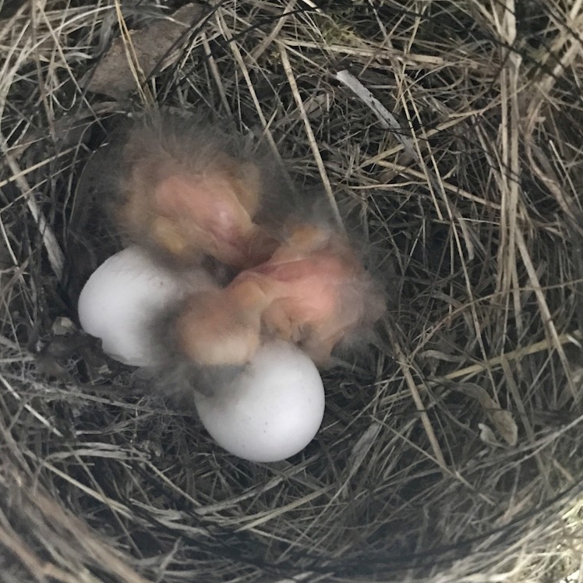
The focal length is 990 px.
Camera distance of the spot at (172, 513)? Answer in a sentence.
That's 12.0 cm.
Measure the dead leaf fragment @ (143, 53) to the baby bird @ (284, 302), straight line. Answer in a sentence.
The distance is about 3.9 cm.
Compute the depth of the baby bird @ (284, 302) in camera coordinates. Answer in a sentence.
Its depth is about 10.9 cm.
